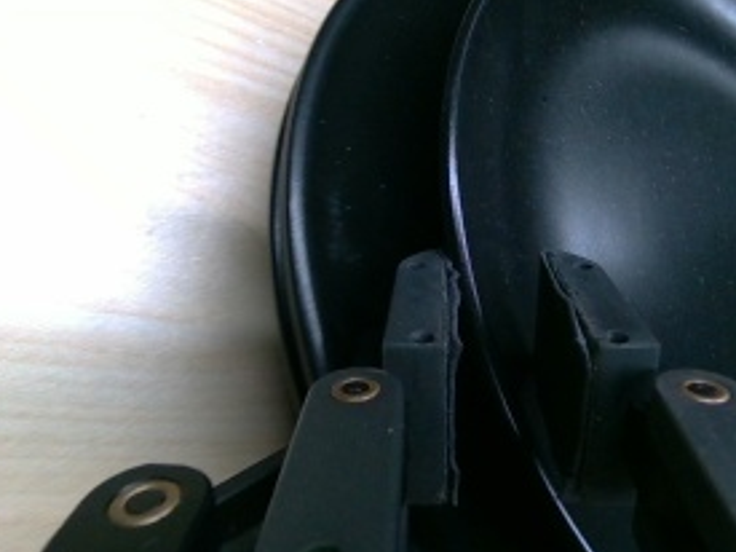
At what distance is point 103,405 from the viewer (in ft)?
0.361

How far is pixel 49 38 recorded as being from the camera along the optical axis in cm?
13.2

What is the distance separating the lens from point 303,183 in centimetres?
10.5

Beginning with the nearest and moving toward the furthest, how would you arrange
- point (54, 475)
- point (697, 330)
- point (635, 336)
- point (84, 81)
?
point (635, 336), point (54, 475), point (84, 81), point (697, 330)

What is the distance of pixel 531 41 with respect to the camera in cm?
17.0

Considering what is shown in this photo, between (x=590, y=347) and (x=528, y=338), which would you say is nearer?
(x=590, y=347)

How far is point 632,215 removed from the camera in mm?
172

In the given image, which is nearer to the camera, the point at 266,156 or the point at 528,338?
the point at 528,338

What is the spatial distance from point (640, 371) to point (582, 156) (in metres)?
0.115

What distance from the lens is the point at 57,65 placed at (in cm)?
13.0

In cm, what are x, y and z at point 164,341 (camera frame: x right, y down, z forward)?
(-3.9, 1.3, 11.9)

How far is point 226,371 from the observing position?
4.79 inches

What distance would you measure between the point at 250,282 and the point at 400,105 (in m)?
0.053

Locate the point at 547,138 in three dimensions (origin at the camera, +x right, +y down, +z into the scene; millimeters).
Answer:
(53, -41, 166)

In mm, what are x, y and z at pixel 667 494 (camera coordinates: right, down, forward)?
(34, 25, 62)

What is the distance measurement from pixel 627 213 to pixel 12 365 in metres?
0.158

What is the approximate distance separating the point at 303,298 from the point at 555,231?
87 mm

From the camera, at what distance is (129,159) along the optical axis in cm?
12.9

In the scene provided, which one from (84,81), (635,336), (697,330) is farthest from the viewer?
(697,330)

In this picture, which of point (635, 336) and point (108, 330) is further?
point (108, 330)

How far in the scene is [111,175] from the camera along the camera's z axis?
12.6 centimetres

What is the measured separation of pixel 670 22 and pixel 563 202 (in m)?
0.096

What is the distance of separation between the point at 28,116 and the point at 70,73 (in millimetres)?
14
